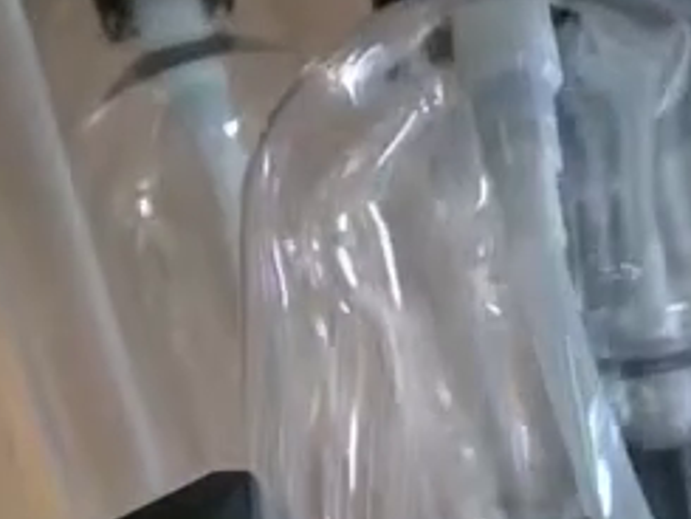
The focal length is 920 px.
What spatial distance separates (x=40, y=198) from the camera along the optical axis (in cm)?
25.7

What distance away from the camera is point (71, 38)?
0.254 m

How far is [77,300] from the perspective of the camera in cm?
26.5

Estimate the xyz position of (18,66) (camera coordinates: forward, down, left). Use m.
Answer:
(0.250, -0.047, 0.080)

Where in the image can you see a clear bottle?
(542, 376)

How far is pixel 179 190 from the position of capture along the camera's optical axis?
271mm

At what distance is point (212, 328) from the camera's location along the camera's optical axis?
0.281m

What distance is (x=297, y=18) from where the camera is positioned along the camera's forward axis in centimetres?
27.7

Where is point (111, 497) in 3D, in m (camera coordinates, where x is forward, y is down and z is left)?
(0.277, 0.070, 0.067)

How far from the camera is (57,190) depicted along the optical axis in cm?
25.8

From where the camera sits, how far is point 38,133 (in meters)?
0.254
